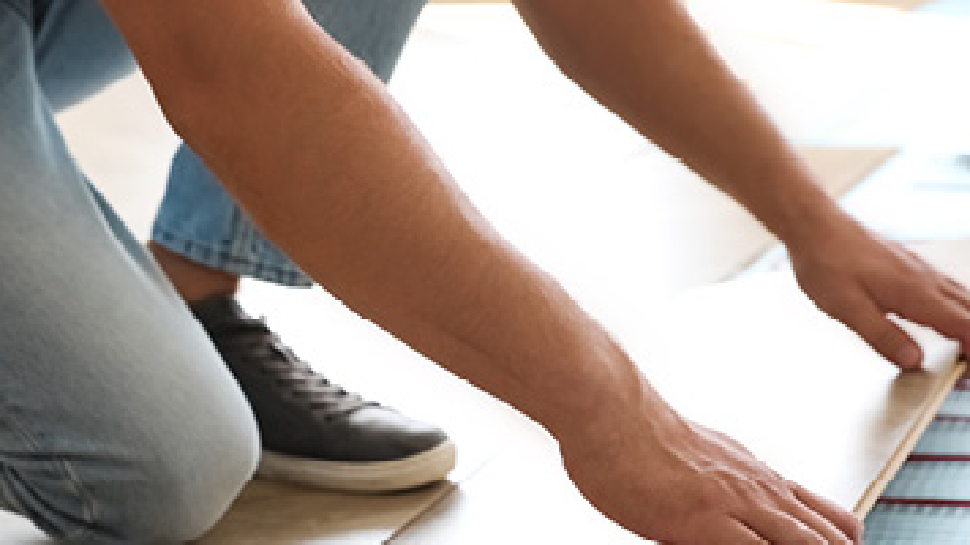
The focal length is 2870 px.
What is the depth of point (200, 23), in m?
1.473
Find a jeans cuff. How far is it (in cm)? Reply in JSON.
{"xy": [232, 260], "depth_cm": 203.7}
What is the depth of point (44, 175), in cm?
187.3
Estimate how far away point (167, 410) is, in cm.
184.8
